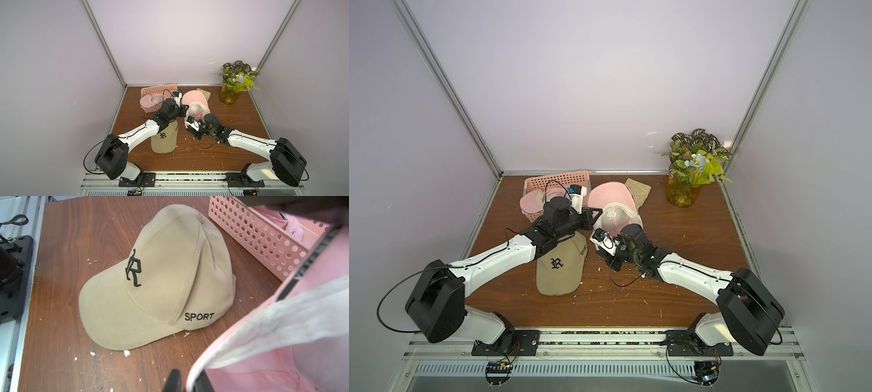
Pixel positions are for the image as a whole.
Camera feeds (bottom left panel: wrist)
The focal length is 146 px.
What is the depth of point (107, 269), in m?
0.300
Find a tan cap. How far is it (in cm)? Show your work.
Location: (156, 278)
Edge pixels: (104, 347), (221, 234)
Span in pixels = √((221 - 104)² + (347 - 234)²) = 163 px
Physical span ≈ 24.4 cm
Distance from the camera = focal length · physical span / span in pixels = 146 · 24.4 / 163 = 21.9 cm
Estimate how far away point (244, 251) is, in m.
0.344
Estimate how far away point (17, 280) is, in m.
0.272
